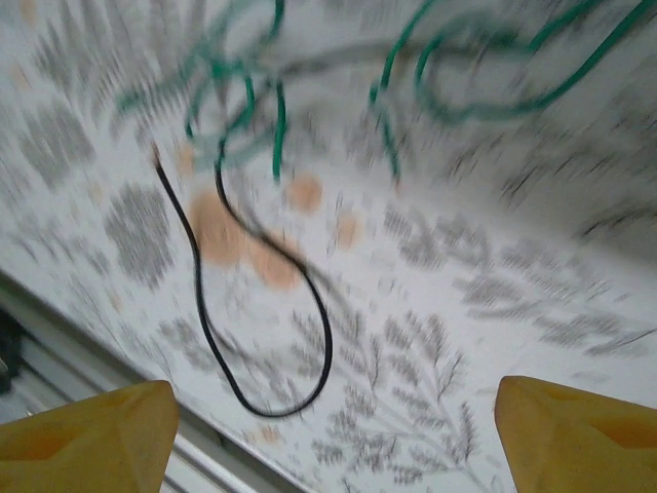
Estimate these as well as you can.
How much distance separates the camera from the table at pixel (462, 309)?

About 165 mm.

Guess how far the spot at (117, 53) is from the lens.

About 221 mm.

the depth at the spot at (476, 117)?

About 150 mm.

Give the range difference of the spot at (153, 202) relative to the spot at (468, 412).

About 57 mm.

